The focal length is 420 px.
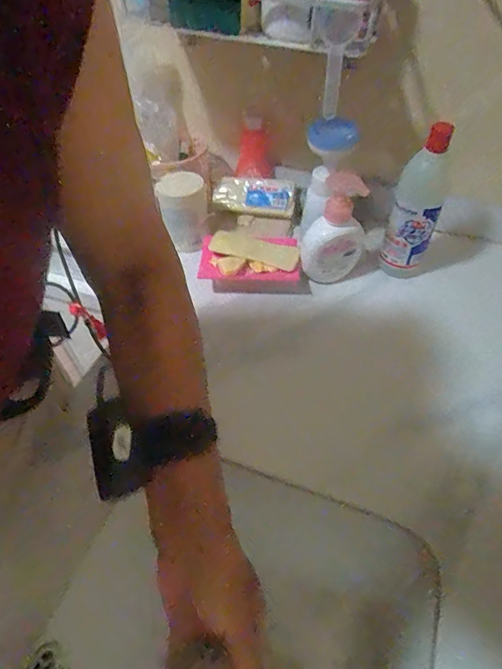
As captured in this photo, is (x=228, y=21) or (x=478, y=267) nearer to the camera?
(x=228, y=21)

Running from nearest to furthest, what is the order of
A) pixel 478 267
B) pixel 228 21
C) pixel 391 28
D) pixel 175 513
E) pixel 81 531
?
1. pixel 175 513
2. pixel 81 531
3. pixel 228 21
4. pixel 391 28
5. pixel 478 267

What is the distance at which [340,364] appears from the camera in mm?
591

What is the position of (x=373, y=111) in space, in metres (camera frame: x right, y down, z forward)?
(0.177, -0.323, 0.601)

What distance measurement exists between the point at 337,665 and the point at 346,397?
11.66 inches

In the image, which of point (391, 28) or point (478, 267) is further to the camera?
point (478, 267)

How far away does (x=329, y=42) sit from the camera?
1.471ft

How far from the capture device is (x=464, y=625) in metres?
0.365

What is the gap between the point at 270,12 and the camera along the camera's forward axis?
468mm

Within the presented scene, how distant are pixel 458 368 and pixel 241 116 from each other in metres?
0.507

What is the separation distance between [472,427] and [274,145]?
508mm

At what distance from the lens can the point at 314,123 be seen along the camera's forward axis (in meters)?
0.556

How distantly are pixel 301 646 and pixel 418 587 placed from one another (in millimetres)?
138

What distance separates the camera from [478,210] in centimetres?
70.3

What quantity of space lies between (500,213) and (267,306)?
397 mm

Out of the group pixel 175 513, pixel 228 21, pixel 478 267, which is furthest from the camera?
pixel 478 267

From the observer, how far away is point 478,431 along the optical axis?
49.1 centimetres

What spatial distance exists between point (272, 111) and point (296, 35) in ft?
0.569

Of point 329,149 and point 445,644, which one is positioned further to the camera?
point 329,149

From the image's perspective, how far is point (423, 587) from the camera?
1.251 feet

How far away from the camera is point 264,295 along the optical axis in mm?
616

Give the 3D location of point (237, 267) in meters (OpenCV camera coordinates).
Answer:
(-0.019, -0.095, 0.594)

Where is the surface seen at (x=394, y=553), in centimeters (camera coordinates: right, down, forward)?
(13.8, 21.0, 39.9)
